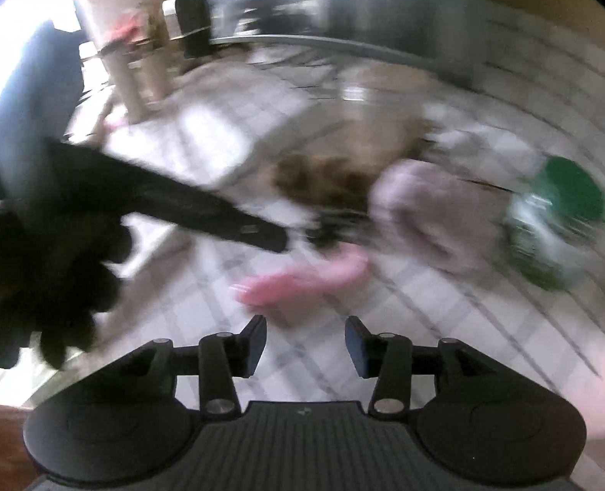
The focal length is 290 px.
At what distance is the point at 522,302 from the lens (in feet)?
0.55

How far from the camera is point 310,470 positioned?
3.7 centimetres

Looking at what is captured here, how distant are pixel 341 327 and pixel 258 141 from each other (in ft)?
0.69

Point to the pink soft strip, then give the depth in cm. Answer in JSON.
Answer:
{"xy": [300, 282], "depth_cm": 21.8}

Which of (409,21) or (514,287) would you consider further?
(409,21)

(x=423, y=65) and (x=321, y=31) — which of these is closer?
(x=423, y=65)

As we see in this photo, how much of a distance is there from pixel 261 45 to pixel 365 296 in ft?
2.01

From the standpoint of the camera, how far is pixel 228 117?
35.1cm

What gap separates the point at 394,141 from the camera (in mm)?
218

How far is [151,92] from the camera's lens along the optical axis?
61.7 cm

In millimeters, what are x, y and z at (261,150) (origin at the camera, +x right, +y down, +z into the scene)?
(-44, -102, 296)

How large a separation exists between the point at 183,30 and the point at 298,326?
35.24 inches

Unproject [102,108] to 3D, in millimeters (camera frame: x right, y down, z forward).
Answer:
(-577, -403, 612)

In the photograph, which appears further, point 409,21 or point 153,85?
point 153,85

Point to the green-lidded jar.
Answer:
(559, 222)

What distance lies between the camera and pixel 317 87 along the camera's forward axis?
35.7cm

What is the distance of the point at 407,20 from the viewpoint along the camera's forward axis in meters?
0.21

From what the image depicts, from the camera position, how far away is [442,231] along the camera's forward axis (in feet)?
0.57

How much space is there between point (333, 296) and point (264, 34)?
516 mm
